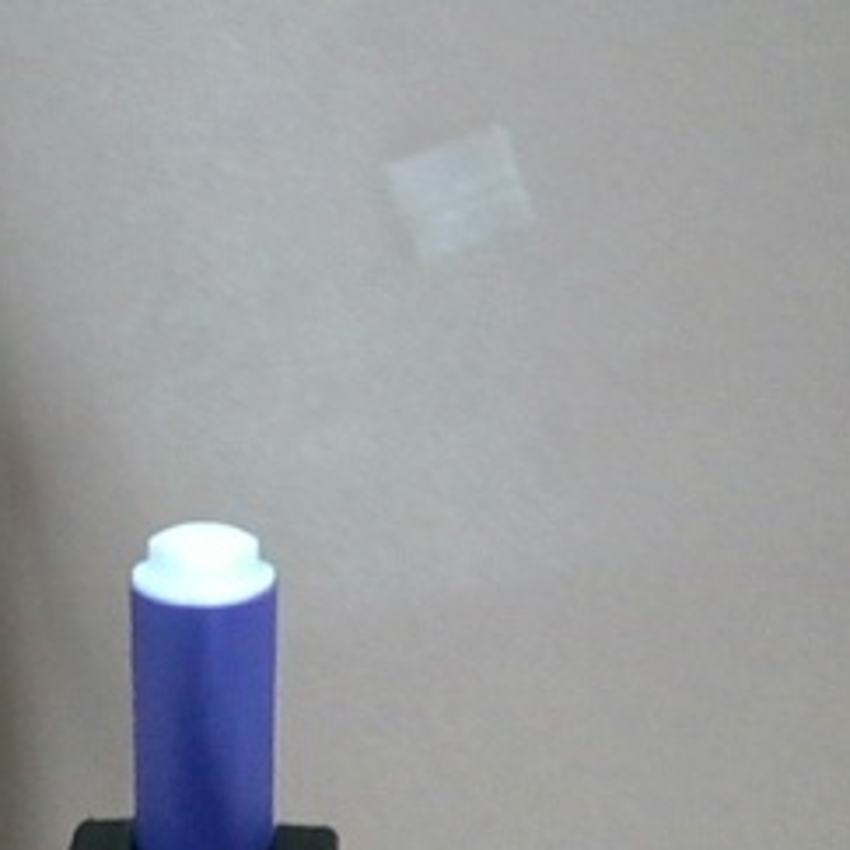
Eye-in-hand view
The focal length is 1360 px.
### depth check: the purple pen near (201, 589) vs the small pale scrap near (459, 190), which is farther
The small pale scrap

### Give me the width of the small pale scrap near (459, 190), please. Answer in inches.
1.1 inches

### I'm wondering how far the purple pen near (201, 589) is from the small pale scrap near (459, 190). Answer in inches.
7.4 inches

